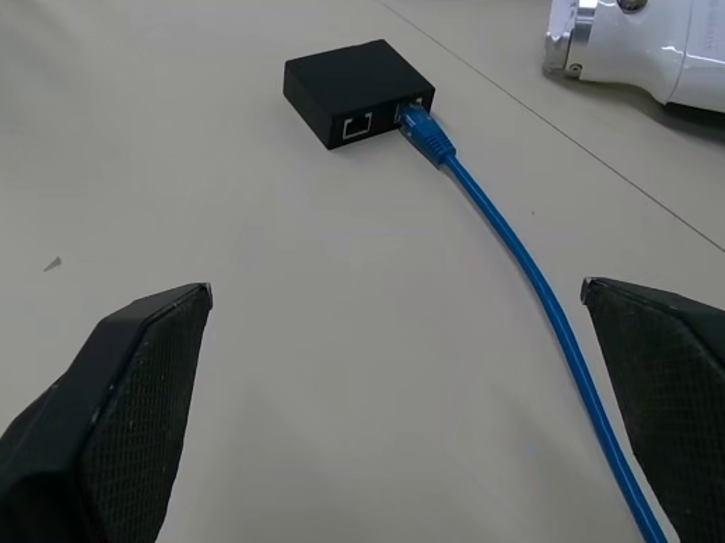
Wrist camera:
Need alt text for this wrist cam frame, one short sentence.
A robot gripper's view of a pale surface with networking hardware on it.
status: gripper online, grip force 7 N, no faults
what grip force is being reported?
7 N
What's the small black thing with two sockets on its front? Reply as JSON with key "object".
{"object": "black box with two Ethernet-style ports"}
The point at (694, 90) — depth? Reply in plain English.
That's 26.0 centimeters.
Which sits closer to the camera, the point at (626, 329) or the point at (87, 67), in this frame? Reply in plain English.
That would be the point at (626, 329).
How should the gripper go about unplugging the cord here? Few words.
Grip the connector, press its latch, pull straight
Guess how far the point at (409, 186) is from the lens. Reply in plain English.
It's about 23.4 centimeters away.
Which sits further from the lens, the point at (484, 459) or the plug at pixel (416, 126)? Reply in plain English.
The plug at pixel (416, 126) lies farther out.
